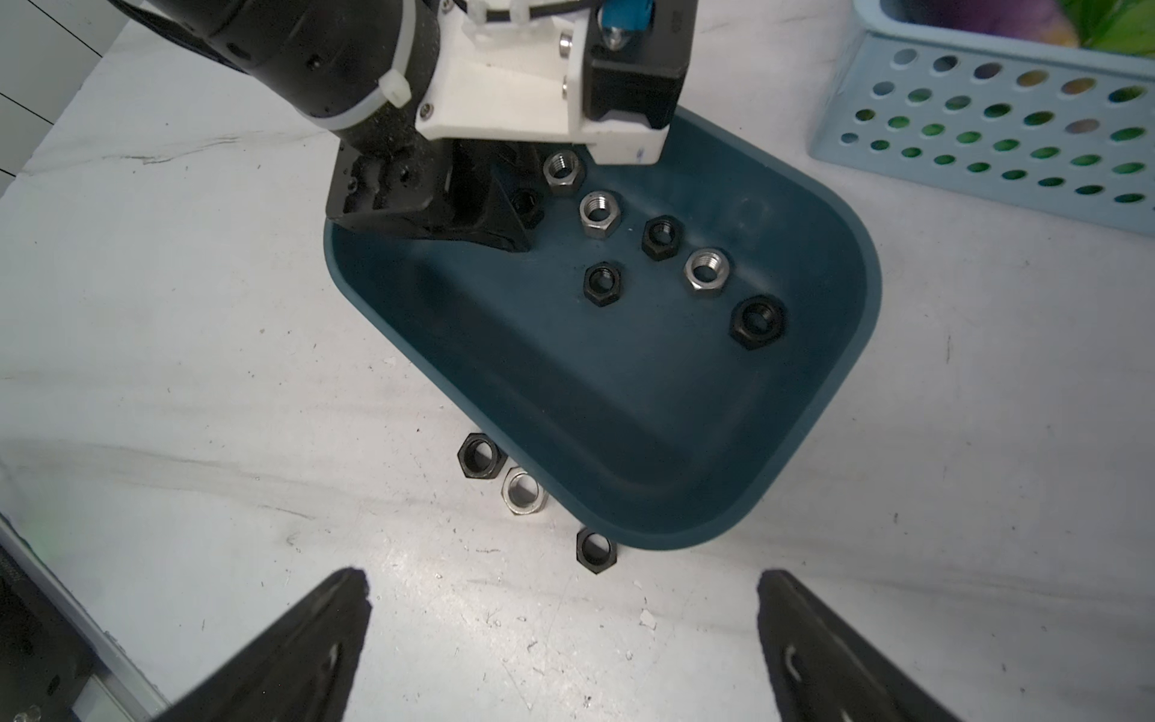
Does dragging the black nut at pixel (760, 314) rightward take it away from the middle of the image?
Yes
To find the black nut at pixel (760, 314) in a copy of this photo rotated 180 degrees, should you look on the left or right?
Left
